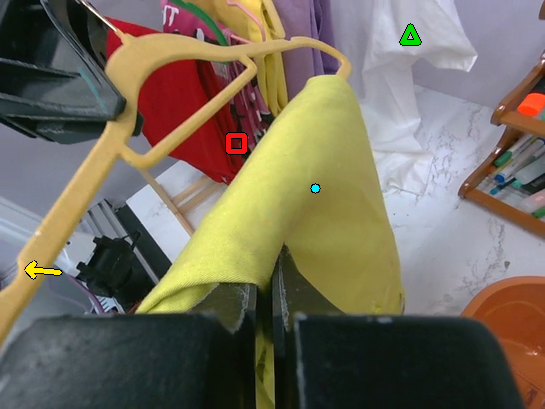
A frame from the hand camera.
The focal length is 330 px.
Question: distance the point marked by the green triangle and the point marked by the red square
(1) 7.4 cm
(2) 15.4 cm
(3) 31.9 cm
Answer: 3

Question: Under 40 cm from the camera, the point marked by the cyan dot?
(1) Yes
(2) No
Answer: 1

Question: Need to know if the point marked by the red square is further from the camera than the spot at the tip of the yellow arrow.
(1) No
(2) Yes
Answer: 2

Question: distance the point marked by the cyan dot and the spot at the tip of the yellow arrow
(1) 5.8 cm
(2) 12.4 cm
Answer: 2

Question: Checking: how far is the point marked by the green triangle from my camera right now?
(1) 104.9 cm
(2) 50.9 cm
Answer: 2

